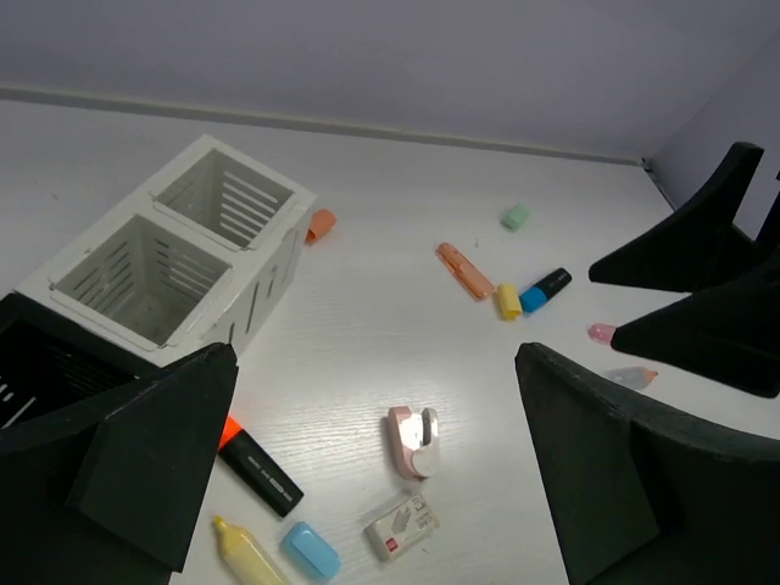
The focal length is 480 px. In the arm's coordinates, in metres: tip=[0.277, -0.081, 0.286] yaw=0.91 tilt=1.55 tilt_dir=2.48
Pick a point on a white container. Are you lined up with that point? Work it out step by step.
White container: pixel (185, 267)
Going straight down, the gripper lands at: (269, 534)
Gap right in the image: about -0.097 m
Gap up in the image: about 0.155 m
Image right, in the arm's axes = (cos(yaw), sin(yaw)) = (cos(0.91), sin(0.91)) = (0.614, 0.790)
Image up, in the arm's axes = (-sin(yaw), cos(yaw)) = (-0.790, 0.614)
Move = gap right * image right + gap up * image up = -0.097 * (0.614, 0.790) + 0.155 * (-0.790, 0.614) = (-0.182, 0.019) m
New position = tip + move = (0.277, -0.081) + (-0.182, 0.019) = (0.095, -0.062) m
Distance to move = sqrt((-0.182)^2 + 0.019^2) = 0.183 m
Lined up (within 0.02 m)? 0.183 >= 0.02, so no
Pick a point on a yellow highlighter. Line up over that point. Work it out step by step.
Yellow highlighter: pixel (241, 551)
Going straight down, the gripper lands at: (269, 534)
Gap right in the image: about -0.019 m
Gap up in the image: about -0.015 m
Image right, in the arm's axes = (cos(yaw), sin(yaw)) = (cos(0.91), sin(0.91)) = (0.614, 0.790)
Image up, in the arm's axes = (-sin(yaw), cos(yaw)) = (-0.790, 0.614)
Move = gap right * image right + gap up * image up = -0.019 * (0.614, 0.790) + (-0.015) * (-0.790, 0.614) = (0.000, -0.024) m
New position = tip + move = (0.277, -0.081) + (0.000, -0.024) = (0.277, -0.105) m
Distance to move = sqrt(0.000^2 + (-0.024)^2) = 0.024 m
Already lined up (within 0.02 m)? 0.024 >= 0.02, so no
